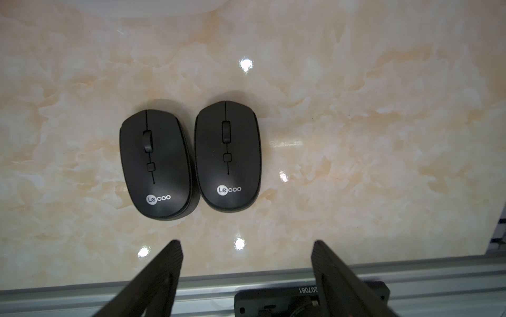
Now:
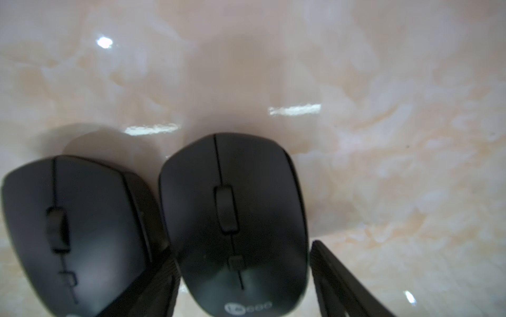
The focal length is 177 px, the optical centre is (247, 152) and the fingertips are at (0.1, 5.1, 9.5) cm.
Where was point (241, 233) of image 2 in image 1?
[231, 143]
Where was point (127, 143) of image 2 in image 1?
[180, 105]
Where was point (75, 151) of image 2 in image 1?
[155, 107]
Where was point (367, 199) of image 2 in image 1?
[298, 148]
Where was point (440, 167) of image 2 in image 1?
[330, 131]
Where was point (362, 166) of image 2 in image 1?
[292, 127]
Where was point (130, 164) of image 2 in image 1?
[179, 116]
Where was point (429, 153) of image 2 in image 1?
[323, 123]
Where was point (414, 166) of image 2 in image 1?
[317, 130]
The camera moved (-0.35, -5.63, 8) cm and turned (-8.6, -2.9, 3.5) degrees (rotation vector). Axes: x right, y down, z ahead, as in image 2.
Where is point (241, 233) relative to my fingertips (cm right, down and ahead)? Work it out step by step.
Match in image 1: (231, 143)
Lens distortion: small
Corrected for the turn = (231, 143) rotated by (8.6, 2.9, -3.5) degrees = (238, 117)
Parallax in y = 117 - 233 = -116 px
Pixels from centre = 117 - 152 = -35 px
Depth = (focal length * move down - pixels from centre * move ahead) / parallax = (177 * (-5.63) - (-35) * 8) / (-116) = (-996.51 - (-280)) / (-116) = -716.51 / (-116) = 6.2 cm
Right of the camera ≈ -0.2 cm
Down from the camera ≈ 2.6 cm
From the fingertips = (right, down, depth) - fingertips = (-0.2, 2.6, 6.2) - (0.1, 5.1, 9.5) = (-0.3, -2.5, -3.3) cm
Between the fingers? no
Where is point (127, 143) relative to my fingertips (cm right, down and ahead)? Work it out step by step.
Match in image 1: (180, 105)
Lens distortion: small, but non-square pixels can throw off triangulation
Depth ≈ 7.7 cm
Right of the camera = (x - centre x) * depth / focal length = (127 - 247) * 7.7 / 177 = -5.2 cm
Down from the camera = (y - centre y) * depth / focal length = (143 - 152) * 7.7 / 177 = -0.4 cm
From the fingertips = (right, down, depth) - fingertips = (-5.2, -0.4, 7.7) - (0.1, 5.1, 9.5) = (-5.3, -5.5, -1.8) cm
Between the fingers? no
